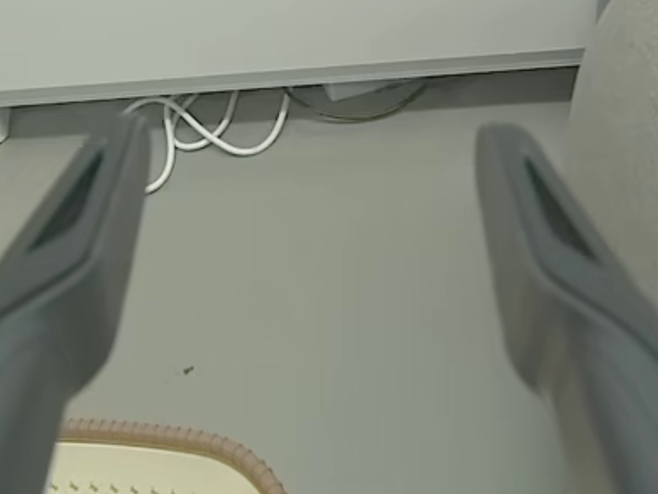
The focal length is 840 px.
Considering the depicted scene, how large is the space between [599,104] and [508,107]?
428 millimetres

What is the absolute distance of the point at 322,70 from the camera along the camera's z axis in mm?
825

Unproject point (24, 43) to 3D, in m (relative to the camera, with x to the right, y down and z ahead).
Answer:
(-0.310, -0.205, 0.810)

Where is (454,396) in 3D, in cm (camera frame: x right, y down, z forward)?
(9.3, 11.0, 64.7)

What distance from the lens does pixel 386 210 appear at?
30.95 inches

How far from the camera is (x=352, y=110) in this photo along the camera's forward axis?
888 mm

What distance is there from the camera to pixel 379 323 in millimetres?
700

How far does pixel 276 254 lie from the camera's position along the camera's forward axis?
2.513 feet

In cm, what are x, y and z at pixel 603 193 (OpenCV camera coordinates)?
(13.9, -2.7, 42.3)

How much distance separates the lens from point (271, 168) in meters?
0.844

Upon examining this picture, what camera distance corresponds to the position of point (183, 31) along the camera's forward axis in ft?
2.607

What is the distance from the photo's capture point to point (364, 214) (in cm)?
78.7

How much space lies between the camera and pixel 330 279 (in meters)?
0.739

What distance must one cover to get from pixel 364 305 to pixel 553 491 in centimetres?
20.9

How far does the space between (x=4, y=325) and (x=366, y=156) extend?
0.777 m
